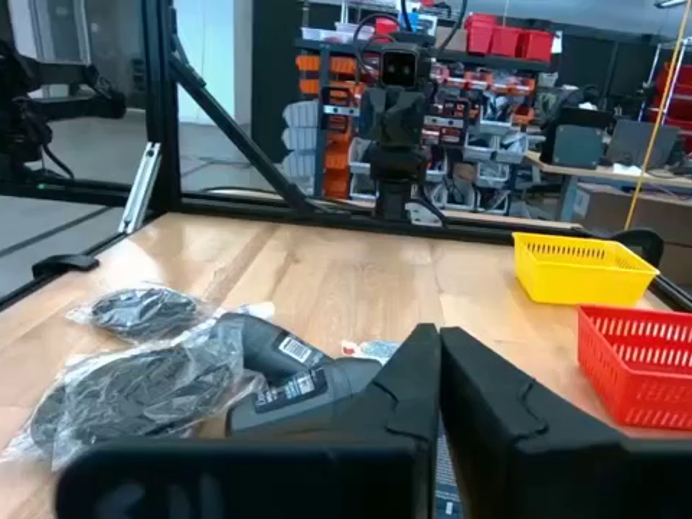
excess range of pixel [587, 131] relative to pixel [245, 310] = 1.58 meters.
pixel [617, 206]/pixel [528, 326] closer to camera = Pixel [528, 326].
closer to viewer pixel [513, 381] vs pixel [493, 62] = Pixel [513, 381].
camera-to-pixel [662, 156] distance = 2.25 meters.
